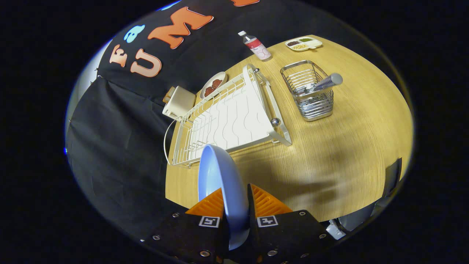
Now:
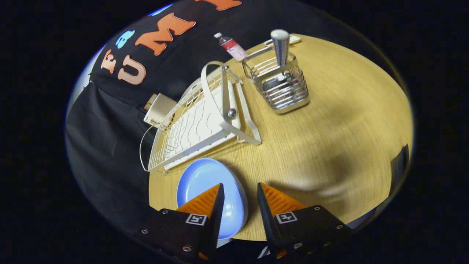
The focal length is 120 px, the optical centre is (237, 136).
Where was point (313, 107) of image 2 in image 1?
[334, 117]
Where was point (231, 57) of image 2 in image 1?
[251, 53]
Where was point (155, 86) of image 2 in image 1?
[172, 79]
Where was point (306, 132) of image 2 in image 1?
[328, 139]
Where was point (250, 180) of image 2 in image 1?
[281, 175]
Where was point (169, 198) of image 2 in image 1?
[191, 192]
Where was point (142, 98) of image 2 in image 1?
[157, 90]
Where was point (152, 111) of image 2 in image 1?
[172, 104]
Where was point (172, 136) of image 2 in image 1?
[198, 130]
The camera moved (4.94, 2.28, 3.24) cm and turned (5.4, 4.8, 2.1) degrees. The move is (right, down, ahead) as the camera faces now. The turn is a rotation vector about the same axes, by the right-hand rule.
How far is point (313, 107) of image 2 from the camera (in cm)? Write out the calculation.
In image 1: (334, 117)
Lens distortion: too large to triangulate
Depth ~ 15.8 cm
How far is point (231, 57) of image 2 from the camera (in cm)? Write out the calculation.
In image 1: (251, 53)
Lens distortion: too large to triangulate
Depth ~ 54.6 cm
